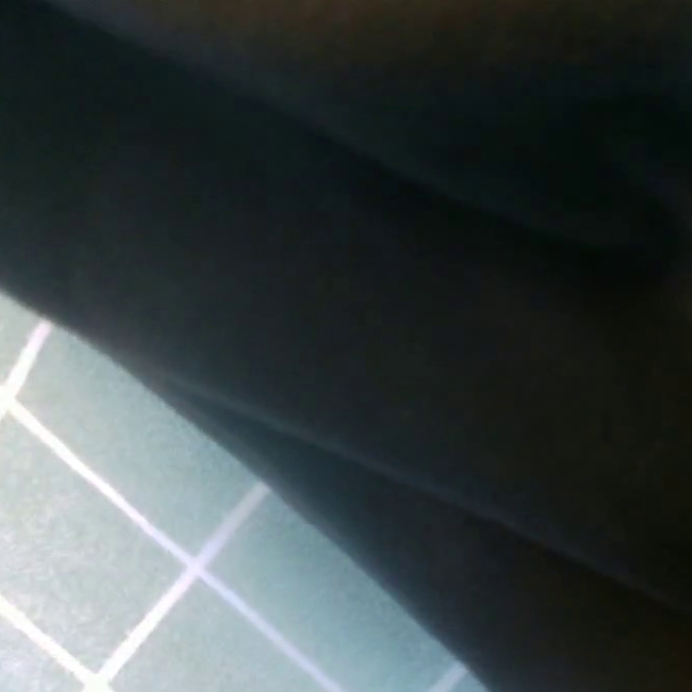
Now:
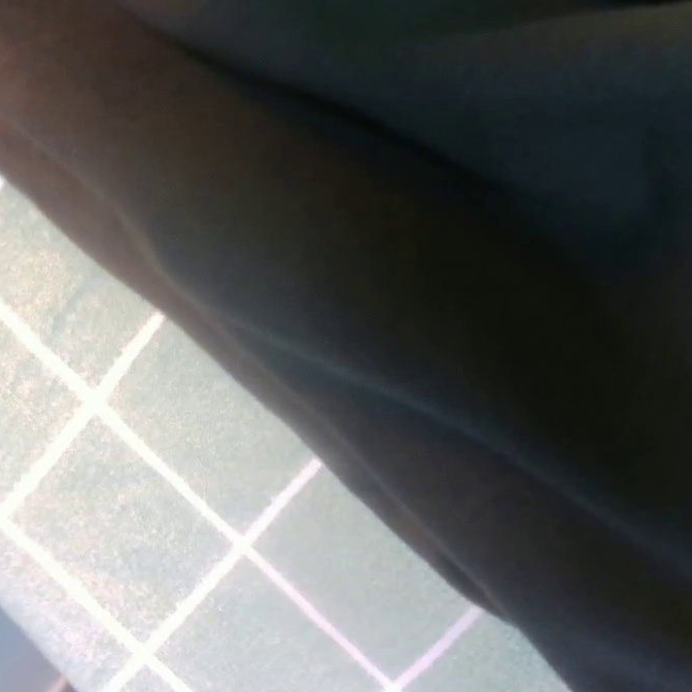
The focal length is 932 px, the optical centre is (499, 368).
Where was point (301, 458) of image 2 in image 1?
[249, 475]
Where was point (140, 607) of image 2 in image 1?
[86, 632]
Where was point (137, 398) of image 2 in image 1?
[52, 394]
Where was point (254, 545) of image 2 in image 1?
[209, 568]
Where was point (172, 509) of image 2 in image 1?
[109, 525]
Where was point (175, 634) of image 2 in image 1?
[128, 666]
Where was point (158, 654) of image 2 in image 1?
[111, 686]
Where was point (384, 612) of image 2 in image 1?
[367, 649]
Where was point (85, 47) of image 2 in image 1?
out of view
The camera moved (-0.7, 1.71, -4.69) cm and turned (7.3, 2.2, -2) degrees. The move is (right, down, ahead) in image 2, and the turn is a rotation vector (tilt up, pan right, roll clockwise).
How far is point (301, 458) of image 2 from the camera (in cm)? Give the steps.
Same point in image 1: (249, 475)
Lens distortion: small
With the camera's turn undone = (249, 475) rotated by (-7.3, -2.2, 2) degrees = (198, 590)
Disparity in y = 590 - 458 = 132 px
Pixels from centre = 590 - 368 = 222 px
Depth = (focal length * move down - pixels from centre * move ahead) / disparity = (932 * 1.71 - 222 * (-4.69)) / 132 = (1593.72 - (-1041.18)) / 132 = 2634.9 / 132 = 20.0 cm
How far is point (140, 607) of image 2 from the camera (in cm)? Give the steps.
Same point in image 1: (86, 632)
Lens distortion: small
With the camera's turn undone = (86, 632) rotated by (-7.3, -2.2, 2) degrees = (10, 756)
Disparity in y = 756 - 607 = 149 px
Pixels from centre = 756 - 368 = 388 px
Depth = (focal length * move down - pixels from centre * move ahead) / disparity = (932 * 1.71 - 388 * (-4.69)) / 149 = (1593.72 - (-1819.72)) / 149 = 3413.44 / 149 = 22.9 cm
